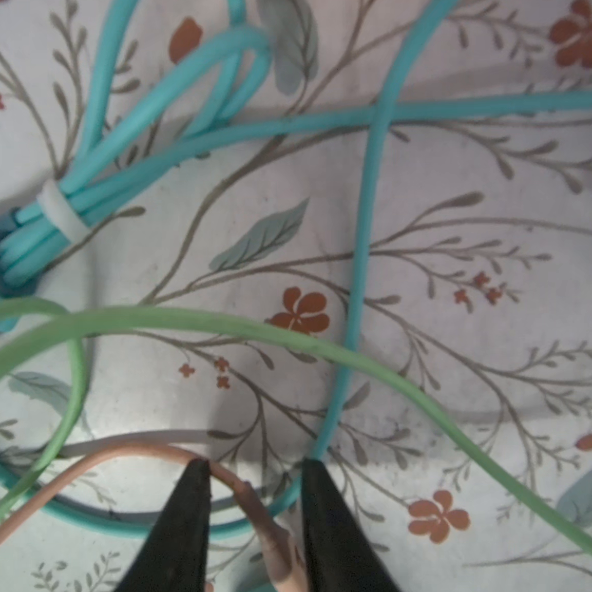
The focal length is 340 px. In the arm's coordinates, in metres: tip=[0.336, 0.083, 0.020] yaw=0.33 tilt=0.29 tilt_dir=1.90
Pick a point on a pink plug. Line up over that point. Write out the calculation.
Pink plug: at (271, 533)
Where the gripper would land: (258, 457)
Error right in the picture ≈ 0.004 m
Error up in the picture ≈ -0.013 m
Picture right, in the arm's axes = (cos(yaw), sin(yaw)) = (cos(0.33), sin(0.33)) = (0.946, 0.324)
Picture up, in the arm's axes = (-sin(yaw), cos(yaw)) = (-0.324, 0.946)
Move = error right · picture right + error up · picture up = 0.004 · (0.946, 0.324) + (-0.013) · (-0.324, 0.946) = (0.008, -0.011) m
Goal = tip + move = (0.336, 0.083) + (0.008, -0.011) = (0.344, 0.072) m
Distance to move = √(0.008² + (-0.011)²) = 0.014 m
Already lined up (within 0.02 m)? 0.014 < 0.02, so yes
